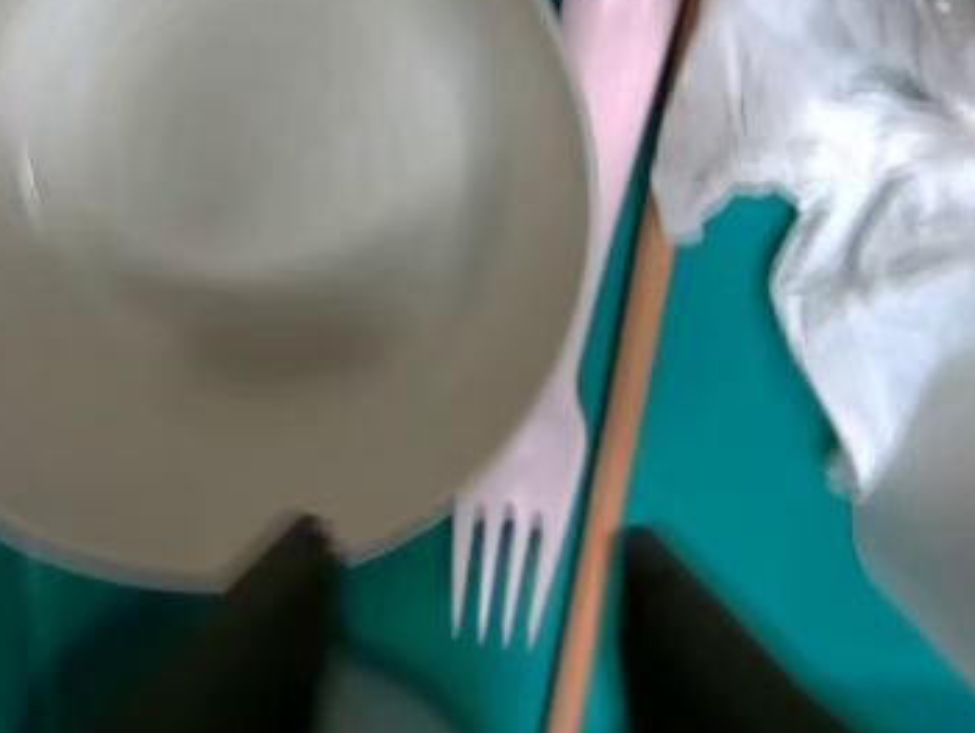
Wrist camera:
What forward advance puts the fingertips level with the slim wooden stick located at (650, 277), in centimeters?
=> Around 8.5 cm.
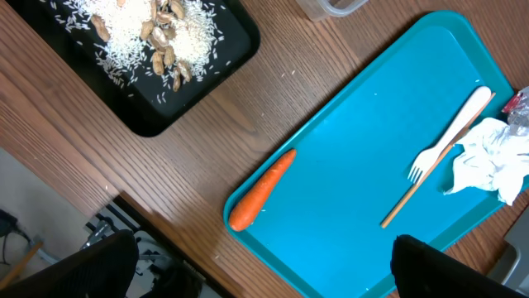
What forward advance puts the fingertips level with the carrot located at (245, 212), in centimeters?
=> Around 21.5 cm.
